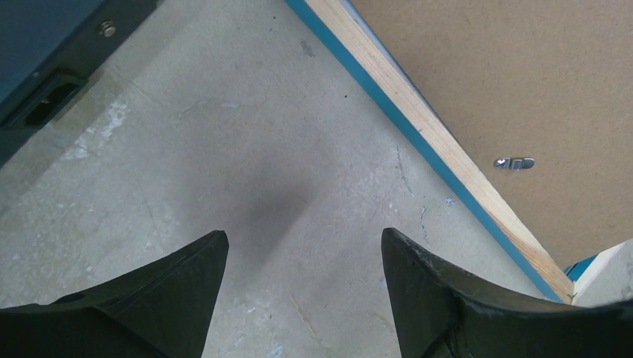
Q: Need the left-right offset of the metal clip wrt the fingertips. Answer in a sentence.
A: Seen from the wrist camera, the metal clip is offset from the fingertips by 13.3 centimeters right.
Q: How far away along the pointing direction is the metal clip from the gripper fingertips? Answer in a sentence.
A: To be level with the metal clip, the gripper must still advance 7.4 centimeters.
